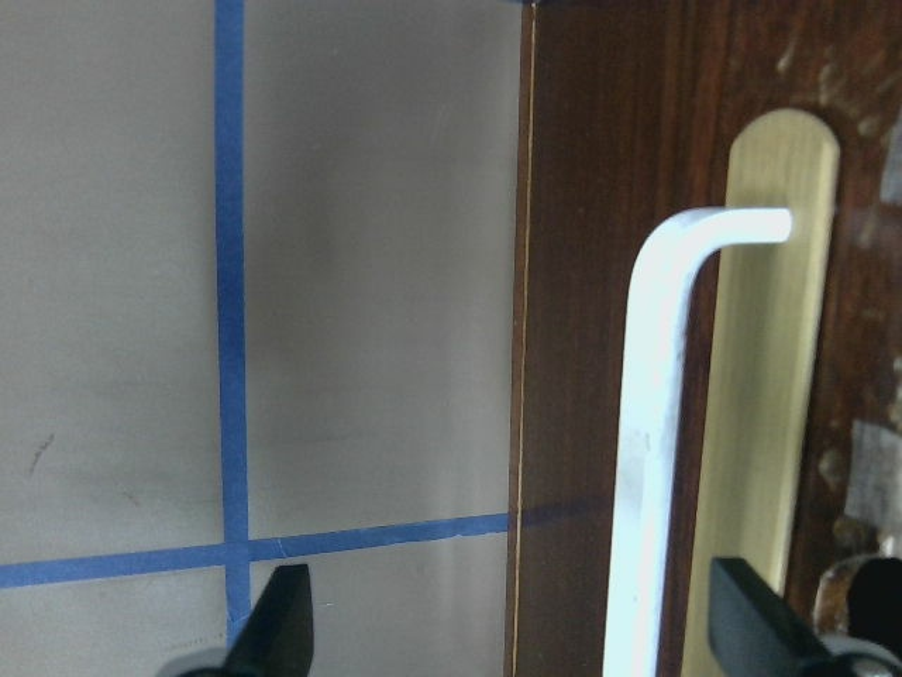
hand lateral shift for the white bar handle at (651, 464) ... Right: 32 mm.
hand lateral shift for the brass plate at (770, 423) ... Right: 60 mm.
